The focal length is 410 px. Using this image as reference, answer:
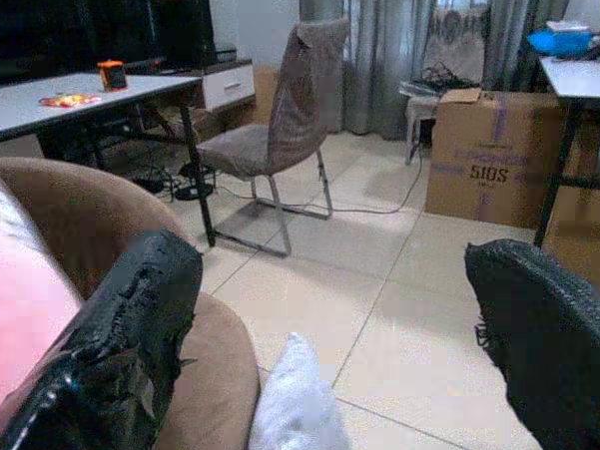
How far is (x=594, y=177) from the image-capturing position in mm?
1052

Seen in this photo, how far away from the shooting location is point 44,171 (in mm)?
809

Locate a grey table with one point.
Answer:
(55,95)

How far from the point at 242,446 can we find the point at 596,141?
3.721ft

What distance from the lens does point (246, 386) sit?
700 millimetres

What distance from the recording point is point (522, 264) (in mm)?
79

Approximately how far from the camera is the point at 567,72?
1.204m

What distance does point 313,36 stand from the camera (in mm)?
1238

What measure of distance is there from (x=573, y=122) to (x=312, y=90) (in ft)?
2.507

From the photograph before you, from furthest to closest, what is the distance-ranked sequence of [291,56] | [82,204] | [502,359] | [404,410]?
[291,56] → [404,410] → [82,204] → [502,359]

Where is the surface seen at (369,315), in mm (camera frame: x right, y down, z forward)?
(226, 294, 1324)

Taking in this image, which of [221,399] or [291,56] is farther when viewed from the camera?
[291,56]

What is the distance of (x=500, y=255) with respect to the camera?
0.085m

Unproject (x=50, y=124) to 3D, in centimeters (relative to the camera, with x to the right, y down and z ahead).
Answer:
(-63.8, -25.8, 103.6)

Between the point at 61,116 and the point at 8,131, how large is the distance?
0.432 feet

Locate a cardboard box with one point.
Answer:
(488, 156)

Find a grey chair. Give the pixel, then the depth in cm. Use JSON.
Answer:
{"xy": [284, 132], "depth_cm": 141.6}

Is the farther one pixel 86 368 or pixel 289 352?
pixel 289 352

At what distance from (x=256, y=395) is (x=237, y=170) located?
99.0 cm

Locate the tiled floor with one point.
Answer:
(403, 310)

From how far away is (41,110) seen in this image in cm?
111.3
